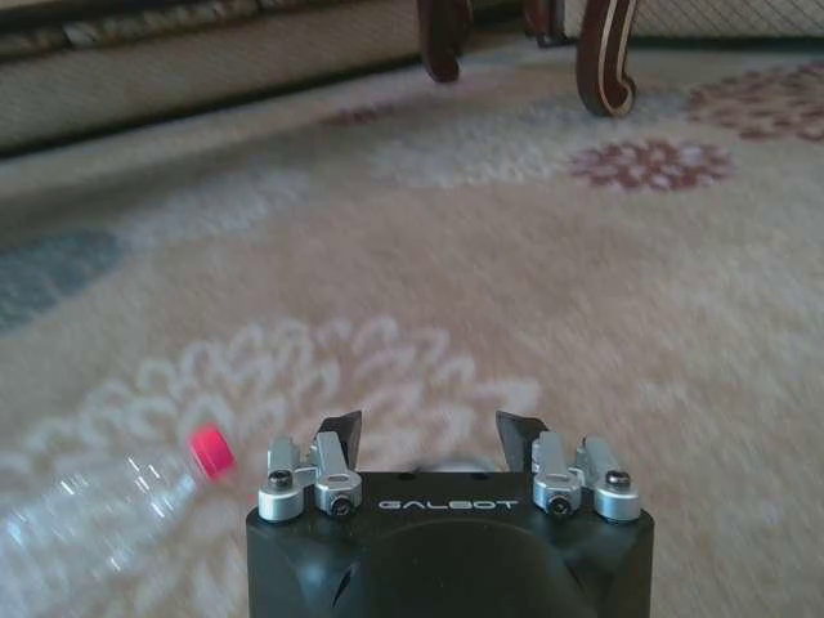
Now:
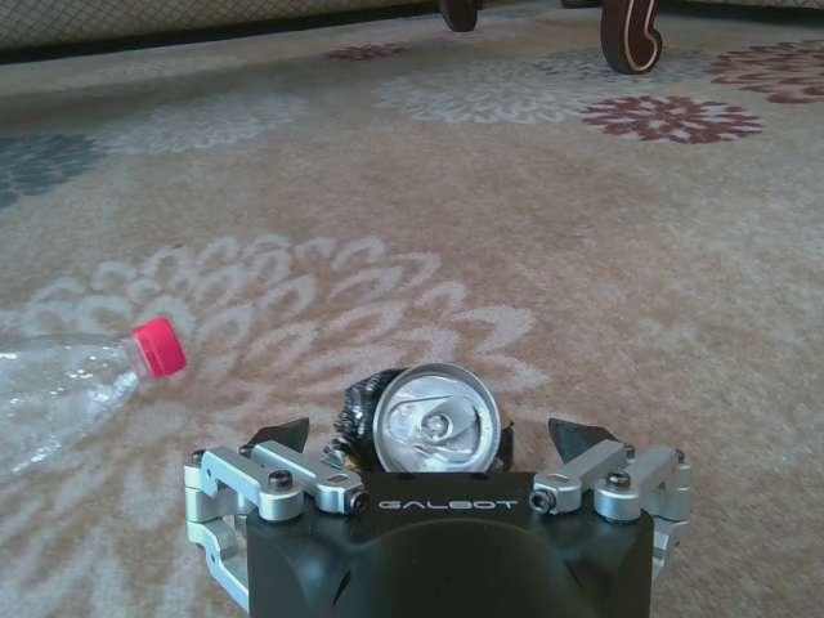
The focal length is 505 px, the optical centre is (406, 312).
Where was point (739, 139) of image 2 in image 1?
[716, 183]
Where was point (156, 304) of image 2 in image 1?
[198, 402]
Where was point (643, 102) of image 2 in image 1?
[623, 149]
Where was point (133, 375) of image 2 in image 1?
[189, 479]
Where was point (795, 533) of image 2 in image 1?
[786, 584]
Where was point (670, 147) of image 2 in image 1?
[652, 196]
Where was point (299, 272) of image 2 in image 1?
[322, 357]
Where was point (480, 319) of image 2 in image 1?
[492, 394]
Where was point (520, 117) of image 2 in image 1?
[510, 175]
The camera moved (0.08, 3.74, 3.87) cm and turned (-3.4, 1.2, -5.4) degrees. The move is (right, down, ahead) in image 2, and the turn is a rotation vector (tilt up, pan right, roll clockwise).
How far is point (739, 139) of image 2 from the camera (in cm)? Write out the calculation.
Same point in image 1: (716, 183)
Lens distortion: small
Without the rotation = (716, 183) rotated by (3.4, -1.2, 5.4) degrees = (718, 182)
Disparity in y = 182 − 139 = 43 px
Pixels from centre = 182 − 312 = -130 px
Depth = (focal length × move down − pixels from centre × move ahead) / disparity = (505 × 3.74 − (-130) × 3.87) / 43 = (1888.7 − (-503.1)) / 43 = 2391.8 / 43 = 55.6 cm
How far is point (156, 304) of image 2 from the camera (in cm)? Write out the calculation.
Same point in image 1: (198, 402)
Lens distortion: small
Without the rotation = (198, 402) rotated by (3.4, -1.2, 5.4) degrees = (181, 352)
Disparity in y = 352 − 304 = 48 px
Pixels from centre = 352 − 312 = 40 px
Depth = (focal length × move down − pixels from centre × move ahead) / disparity = (505 × 3.74 − 40 × 3.87) / 48 = (1888.7 − 154.8) / 48 = 1733.9 / 48 = 36.1 cm
